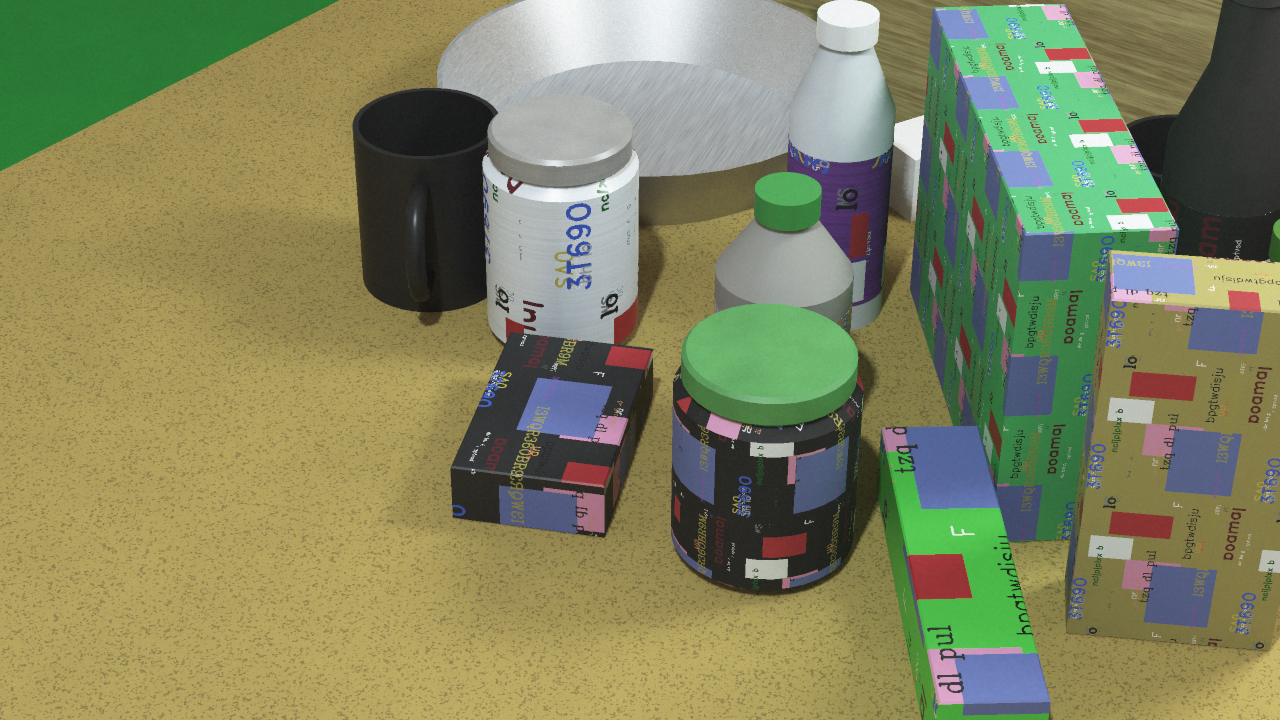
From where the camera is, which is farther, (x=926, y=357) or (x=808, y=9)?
(x=808, y=9)

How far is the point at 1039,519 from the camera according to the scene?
42.93 inches

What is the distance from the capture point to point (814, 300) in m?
1.081

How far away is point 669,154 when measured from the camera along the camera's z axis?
138.3cm

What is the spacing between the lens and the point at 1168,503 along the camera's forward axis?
999 mm

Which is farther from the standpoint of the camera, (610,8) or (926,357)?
(610,8)

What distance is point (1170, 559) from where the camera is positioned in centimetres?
101.5

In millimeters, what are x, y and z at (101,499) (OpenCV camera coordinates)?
(-250, 65, 1120)

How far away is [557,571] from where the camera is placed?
107.9cm

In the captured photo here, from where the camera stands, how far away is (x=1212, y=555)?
101.1 cm

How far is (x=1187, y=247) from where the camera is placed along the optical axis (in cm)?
113.0

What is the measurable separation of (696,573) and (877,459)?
0.123 m

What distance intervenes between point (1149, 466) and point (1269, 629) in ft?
0.330

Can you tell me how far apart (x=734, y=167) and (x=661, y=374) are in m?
0.143

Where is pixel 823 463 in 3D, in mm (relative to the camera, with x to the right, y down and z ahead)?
(78, 44, 1029)

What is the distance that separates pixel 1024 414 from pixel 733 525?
137 mm

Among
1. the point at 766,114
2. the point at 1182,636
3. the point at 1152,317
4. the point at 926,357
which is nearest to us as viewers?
the point at 1152,317
